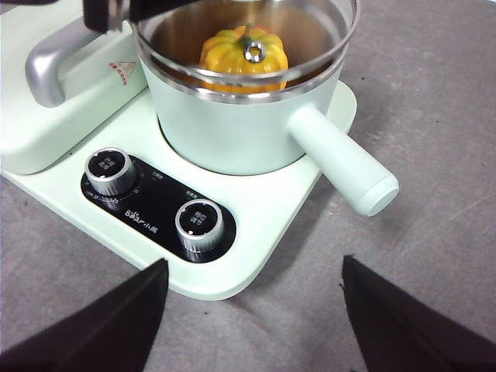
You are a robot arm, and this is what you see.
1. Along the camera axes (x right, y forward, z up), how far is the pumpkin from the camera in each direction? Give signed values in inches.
[-0.3, 11.8, 4.5]
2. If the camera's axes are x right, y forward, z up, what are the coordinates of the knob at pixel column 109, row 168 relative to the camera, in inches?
[-4.3, 10.4, 0.5]
